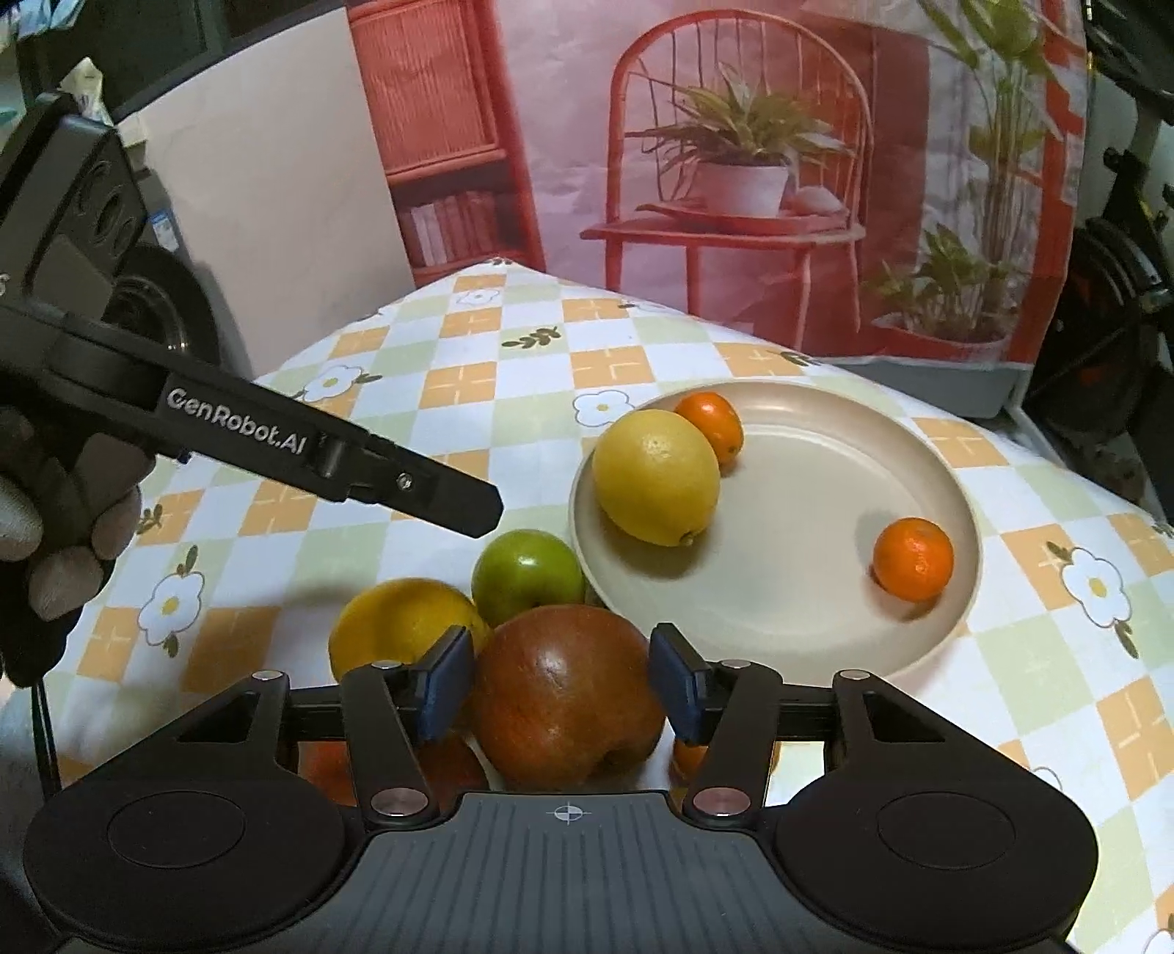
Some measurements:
> Estimate the distance from the camera to the red apple @ (566, 698).
[A] 3 cm [B] 8 cm [C] 4 cm [D] 14 cm
D
> Please tell me the depth of the green apple @ (527, 573) as seen from the camera.
[A] 9 cm [B] 4 cm [C] 2 cm [D] 20 cm
D
> What's the depth to the yellow fruit @ (400, 624)?
[A] 9 cm [B] 18 cm
B
> Estimate the camera's range to the beige plate @ (808, 573).
[A] 23 cm [B] 16 cm
A
> Can you tell whether the lemon @ (655, 475) is broader than 2.7 cm?
[A] No [B] Yes
B
